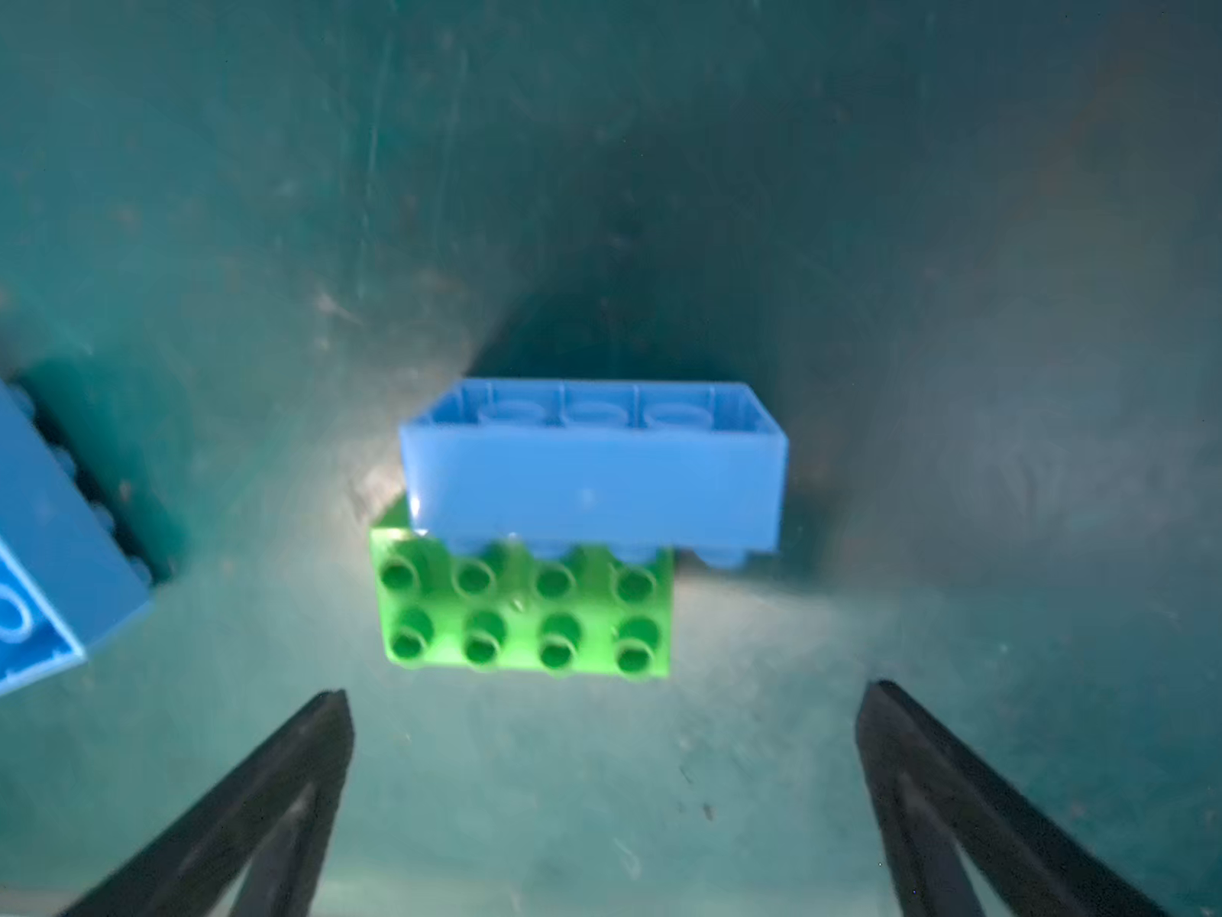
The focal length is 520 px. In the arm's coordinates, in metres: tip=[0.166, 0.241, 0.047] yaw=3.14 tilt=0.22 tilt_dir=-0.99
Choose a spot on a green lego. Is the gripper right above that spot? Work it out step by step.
Green lego: pixel (503, 609)
Spot straight below the gripper: (585, 662)
Error right in the picture ≈ -0.017 m
Error up in the picture ≈ 0.010 m
Picture right, in the arm's axes = (cos(yaw), sin(yaw)) = (cos(3.14), sin(3.14)) = (-1.000, 0.002)
Picture up, in the arm's axes = (-sin(yaw), cos(yaw)) = (-0.002, -1.000)
Move = error right × picture right + error up × picture up = -0.017 × (-1.000, 0.002) + 0.010 × (-0.002, -1.000) = (0.017, -0.010) m
Goal = tip + move = (0.166, 0.241) + (0.017, -0.010) = (0.183, 0.231) m
Length of the move = √(0.017² + (-0.010)²) = 0.01972 m
Lined up (within 0.02 m)? 0.01972 < 0.02, so yes
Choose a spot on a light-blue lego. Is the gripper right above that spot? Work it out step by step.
Light-blue lego: pixel (631, 466)
Spot straight below the gripper: (585, 662)
Error right in the picture ≈ 0.009 m
Error up in the picture ≈ 0.046 m
Picture right, in the arm's axes = (cos(yaw), sin(yaw)) = (cos(3.14), sin(3.14)) = (-1.000, 0.002)
Picture up, in the arm's axes = (-sin(yaw), cos(yaw)) = (-0.002, -1.000)
Move = error right × picture right + error up × picture up = 0.009 × (-1.000, 0.002) + 0.046 × (-0.002, -1.000) = (-0.009, -0.046) m
Goal = tip + move = (0.166, 0.241) + (-0.009, -0.046) = (0.157, 0.195) m
Length of the move = √((-0.009)² + (-0.046)²) = 0.047 m
Lined up (within 0.02 m)? 0.047 ≥ 0.02, so no
